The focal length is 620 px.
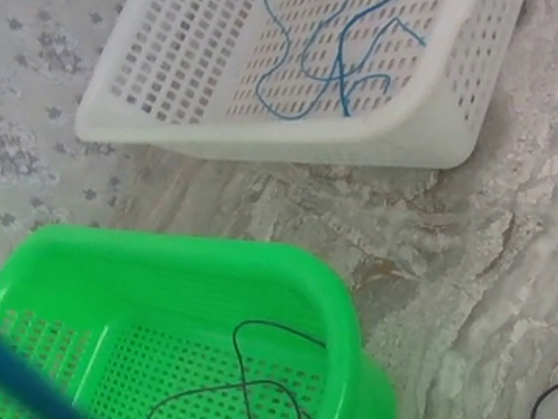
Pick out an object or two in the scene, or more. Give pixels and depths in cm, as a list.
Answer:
- white basket (282,135): 31.4 cm

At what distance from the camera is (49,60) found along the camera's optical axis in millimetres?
634

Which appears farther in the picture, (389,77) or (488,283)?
(389,77)

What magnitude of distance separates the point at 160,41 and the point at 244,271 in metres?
0.30

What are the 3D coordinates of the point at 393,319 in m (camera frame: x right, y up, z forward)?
(0.066, -0.064, 0.347)

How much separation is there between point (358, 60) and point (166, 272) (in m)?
0.21

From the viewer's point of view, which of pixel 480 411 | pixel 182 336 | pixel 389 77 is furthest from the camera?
pixel 182 336

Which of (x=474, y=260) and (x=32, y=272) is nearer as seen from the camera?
(x=474, y=260)

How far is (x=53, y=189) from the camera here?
62.8cm

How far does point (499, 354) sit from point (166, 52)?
38.5cm

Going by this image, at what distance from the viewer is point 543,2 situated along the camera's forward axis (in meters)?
0.37

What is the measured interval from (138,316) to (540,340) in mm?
333

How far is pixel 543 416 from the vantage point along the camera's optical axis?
0.27 meters

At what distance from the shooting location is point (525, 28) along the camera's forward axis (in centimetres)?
37.3

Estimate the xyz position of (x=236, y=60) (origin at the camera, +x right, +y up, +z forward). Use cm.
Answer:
(-3.7, 13.5, 57.3)

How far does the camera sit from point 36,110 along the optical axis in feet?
2.04

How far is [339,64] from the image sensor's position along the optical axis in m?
0.47

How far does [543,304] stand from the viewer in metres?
0.29
